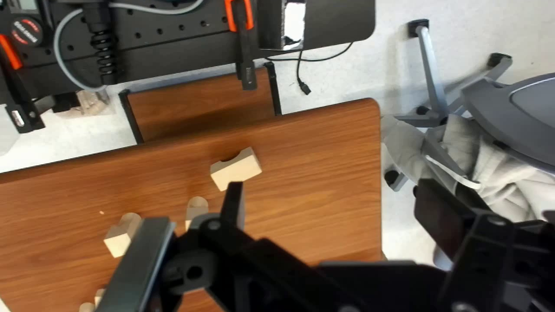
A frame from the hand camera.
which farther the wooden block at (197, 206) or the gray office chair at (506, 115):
gray office chair
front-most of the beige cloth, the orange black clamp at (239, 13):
orange black clamp
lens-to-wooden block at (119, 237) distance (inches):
15.2
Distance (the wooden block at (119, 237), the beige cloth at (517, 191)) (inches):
29.4
